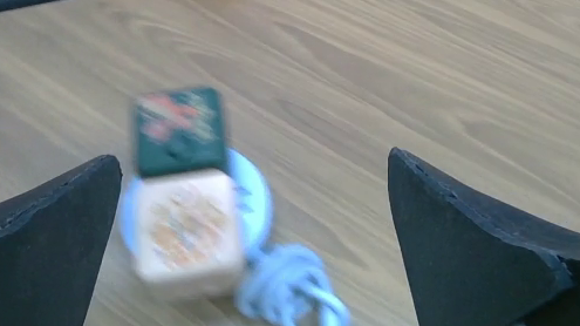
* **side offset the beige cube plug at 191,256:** Left 34 millimetres.
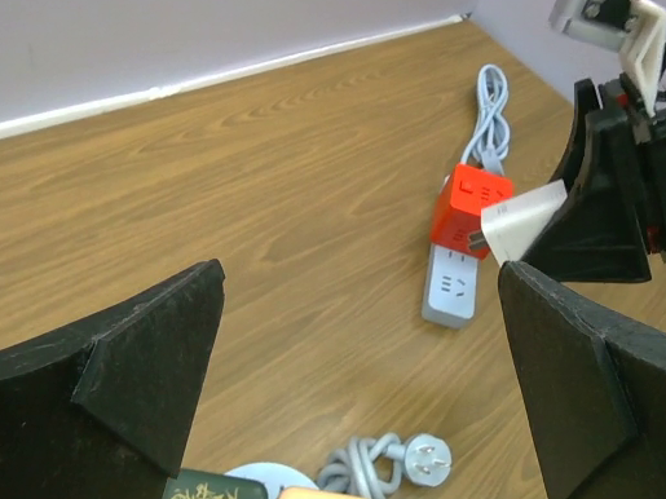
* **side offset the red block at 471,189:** Right 89 millimetres.
